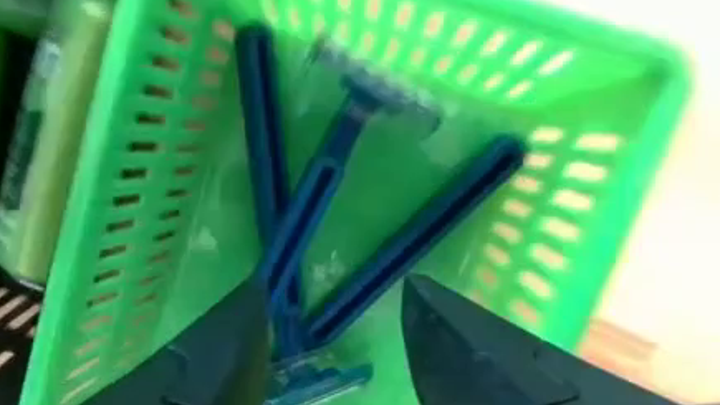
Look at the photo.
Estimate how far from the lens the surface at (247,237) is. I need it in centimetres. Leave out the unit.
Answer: 17.1
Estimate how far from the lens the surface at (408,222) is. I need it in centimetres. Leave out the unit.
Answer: 16.4
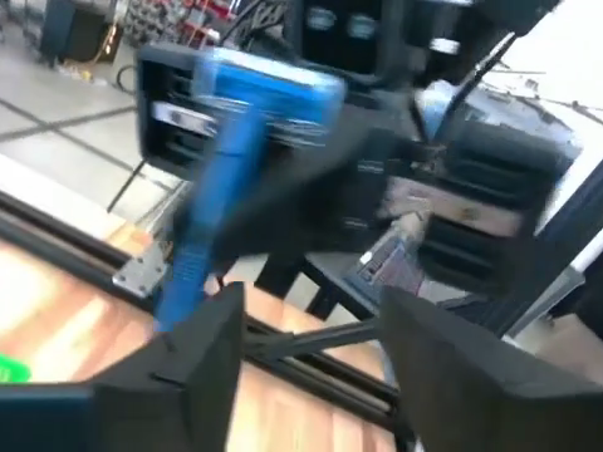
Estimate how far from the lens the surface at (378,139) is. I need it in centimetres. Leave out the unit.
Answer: 14.8
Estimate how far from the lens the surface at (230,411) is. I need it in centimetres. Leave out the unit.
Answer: 8.7
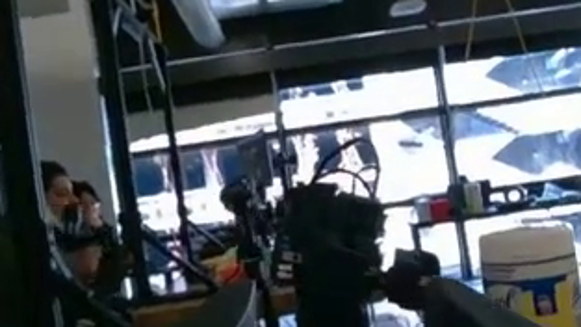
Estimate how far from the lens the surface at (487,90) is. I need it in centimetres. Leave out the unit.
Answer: 486.2
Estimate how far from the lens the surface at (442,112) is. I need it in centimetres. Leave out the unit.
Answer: 487.4
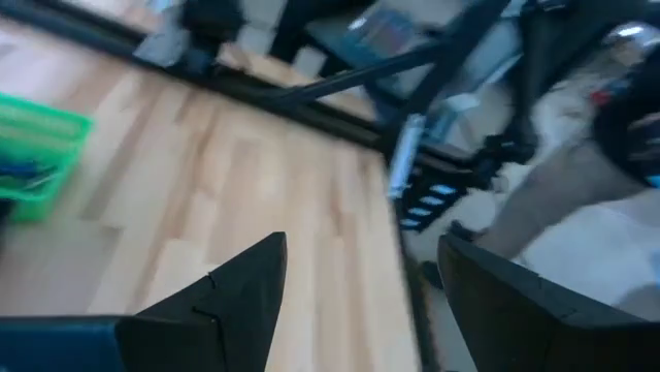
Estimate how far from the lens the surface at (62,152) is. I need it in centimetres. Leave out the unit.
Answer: 36.9
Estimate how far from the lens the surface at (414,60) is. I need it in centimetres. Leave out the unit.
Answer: 52.7
